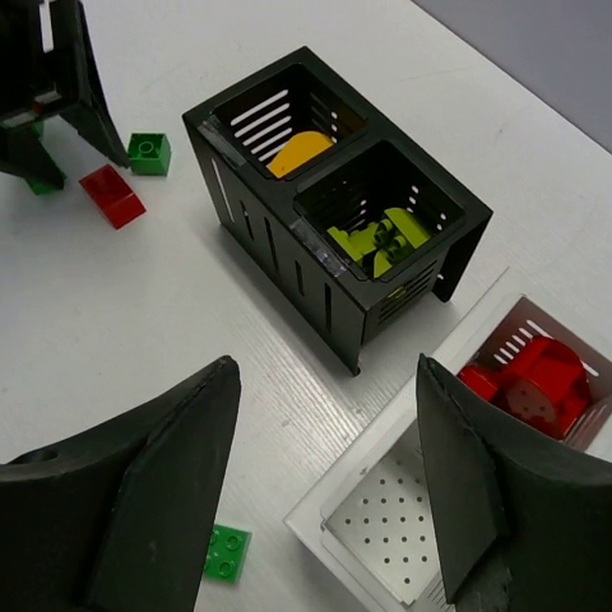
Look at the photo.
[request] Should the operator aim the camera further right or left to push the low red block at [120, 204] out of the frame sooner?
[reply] right
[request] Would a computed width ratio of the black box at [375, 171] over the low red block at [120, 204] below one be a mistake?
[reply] yes
